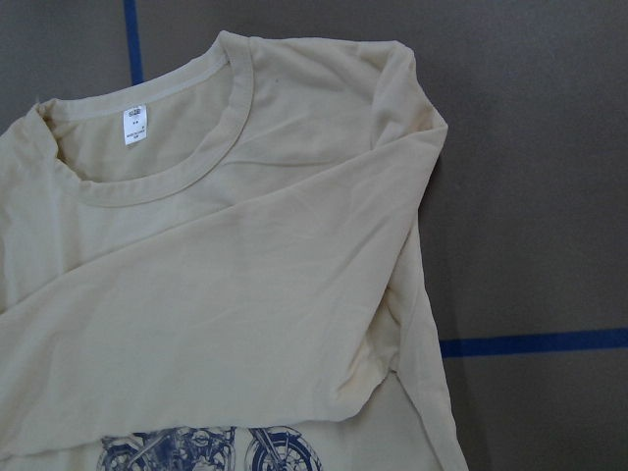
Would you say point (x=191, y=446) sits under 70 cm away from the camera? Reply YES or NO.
YES.
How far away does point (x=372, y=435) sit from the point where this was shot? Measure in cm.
Relative to the camera, point (x=372, y=435) sits at a depth of 26.0 cm.
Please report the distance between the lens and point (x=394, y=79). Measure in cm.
In camera coordinates, point (x=394, y=79) has a depth of 24.1 cm.
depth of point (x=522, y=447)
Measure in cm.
The distance between the lens and point (x=522, y=447) is 24.0 cm.
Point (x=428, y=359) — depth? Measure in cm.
Point (x=428, y=359) is at a depth of 24.6 cm.
